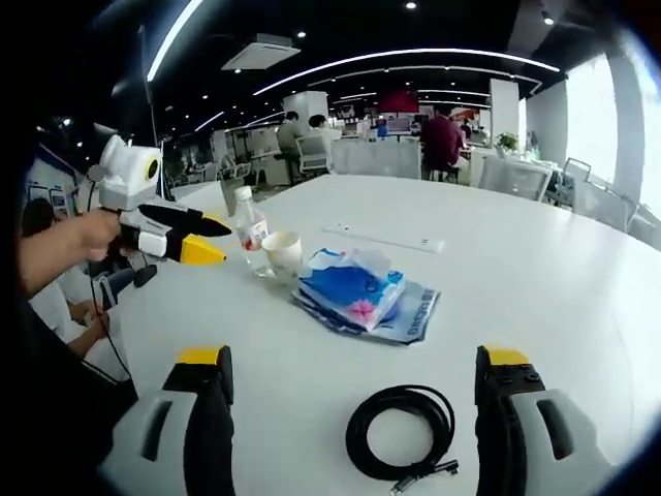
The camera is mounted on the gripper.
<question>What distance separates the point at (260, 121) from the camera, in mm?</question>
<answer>4756</answer>
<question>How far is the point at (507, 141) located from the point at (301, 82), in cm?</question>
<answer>465.3</answer>
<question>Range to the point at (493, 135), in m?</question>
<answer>3.609</answer>
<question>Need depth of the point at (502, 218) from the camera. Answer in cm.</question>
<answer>55.1</answer>
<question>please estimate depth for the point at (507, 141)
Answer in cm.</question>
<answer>217.8</answer>
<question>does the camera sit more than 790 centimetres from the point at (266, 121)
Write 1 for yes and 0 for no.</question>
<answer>0</answer>
